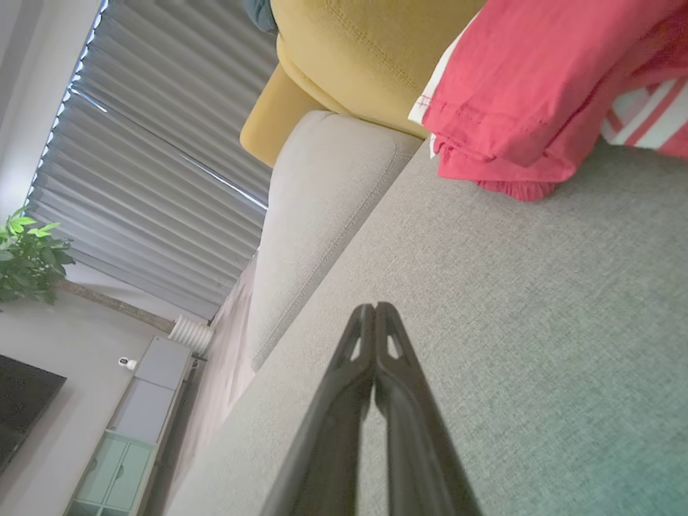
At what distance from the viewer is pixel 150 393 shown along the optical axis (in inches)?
102.17

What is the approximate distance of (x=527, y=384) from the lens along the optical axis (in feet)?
0.452

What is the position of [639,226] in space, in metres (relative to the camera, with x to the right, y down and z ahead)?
(0.118, -0.013, 0.131)

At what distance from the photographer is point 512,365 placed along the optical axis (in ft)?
0.483

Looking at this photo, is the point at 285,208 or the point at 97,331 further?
the point at 97,331

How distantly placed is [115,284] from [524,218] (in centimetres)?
431.1

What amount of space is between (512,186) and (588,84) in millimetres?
69

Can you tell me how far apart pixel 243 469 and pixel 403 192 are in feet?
1.028

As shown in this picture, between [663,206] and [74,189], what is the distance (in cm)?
442.4

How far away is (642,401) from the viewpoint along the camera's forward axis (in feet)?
0.340

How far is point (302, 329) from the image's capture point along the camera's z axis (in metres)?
0.392

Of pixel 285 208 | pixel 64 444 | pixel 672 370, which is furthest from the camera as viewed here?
pixel 64 444

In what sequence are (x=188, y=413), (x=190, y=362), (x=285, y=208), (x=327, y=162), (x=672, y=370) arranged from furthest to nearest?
(x=190, y=362)
(x=188, y=413)
(x=285, y=208)
(x=327, y=162)
(x=672, y=370)

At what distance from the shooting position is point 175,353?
3.084 metres

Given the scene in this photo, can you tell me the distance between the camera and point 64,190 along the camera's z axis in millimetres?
3563

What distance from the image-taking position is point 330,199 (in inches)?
26.68

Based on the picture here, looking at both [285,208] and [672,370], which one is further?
[285,208]

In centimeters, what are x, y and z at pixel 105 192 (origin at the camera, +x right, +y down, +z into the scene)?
(-231.0, -63.1, 361.8)

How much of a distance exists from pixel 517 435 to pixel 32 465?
9.795 feet

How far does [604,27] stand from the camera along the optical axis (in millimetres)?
112

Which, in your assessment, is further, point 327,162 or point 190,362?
point 190,362

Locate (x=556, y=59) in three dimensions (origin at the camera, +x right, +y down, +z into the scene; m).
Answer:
(0.082, -0.077, 0.134)

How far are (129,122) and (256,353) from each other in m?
3.552
